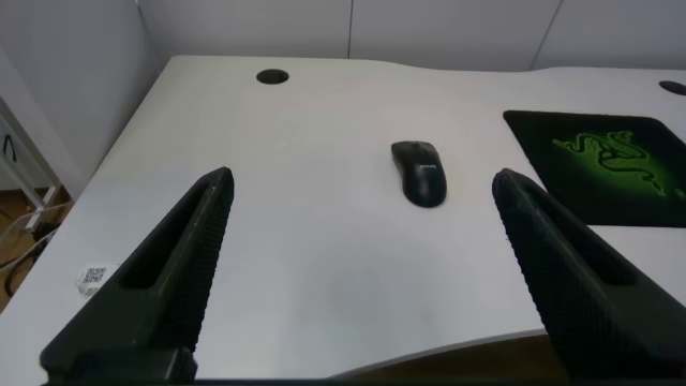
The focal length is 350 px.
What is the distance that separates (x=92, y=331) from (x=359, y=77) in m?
0.637

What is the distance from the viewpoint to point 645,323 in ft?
0.219

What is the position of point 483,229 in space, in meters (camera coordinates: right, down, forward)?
(0.170, 0.044, 0.398)

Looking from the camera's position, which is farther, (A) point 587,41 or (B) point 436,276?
(A) point 587,41

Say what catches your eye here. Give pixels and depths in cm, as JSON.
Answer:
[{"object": "mouse", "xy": [419, 171], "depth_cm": 41.8}]

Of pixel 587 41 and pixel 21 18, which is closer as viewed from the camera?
pixel 21 18

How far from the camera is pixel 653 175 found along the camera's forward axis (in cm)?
48.8

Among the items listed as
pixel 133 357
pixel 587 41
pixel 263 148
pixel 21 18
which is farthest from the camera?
pixel 587 41

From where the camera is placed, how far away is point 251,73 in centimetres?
63.9

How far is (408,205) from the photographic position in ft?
1.376

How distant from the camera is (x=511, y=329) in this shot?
1.031ft

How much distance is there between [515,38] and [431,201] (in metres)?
0.508

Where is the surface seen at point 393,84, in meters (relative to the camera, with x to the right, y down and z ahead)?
(0.106, -0.198, 0.638)

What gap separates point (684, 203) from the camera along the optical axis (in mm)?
450

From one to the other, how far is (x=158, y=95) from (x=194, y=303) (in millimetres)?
575

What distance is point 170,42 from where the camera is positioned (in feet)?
2.244

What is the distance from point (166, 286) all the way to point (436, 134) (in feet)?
1.658

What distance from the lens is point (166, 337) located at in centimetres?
7.3
